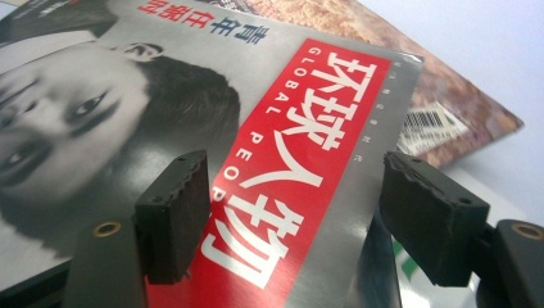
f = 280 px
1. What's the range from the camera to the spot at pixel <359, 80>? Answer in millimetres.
133
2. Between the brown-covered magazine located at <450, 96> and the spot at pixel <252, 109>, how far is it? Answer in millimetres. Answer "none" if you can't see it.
101
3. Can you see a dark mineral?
no
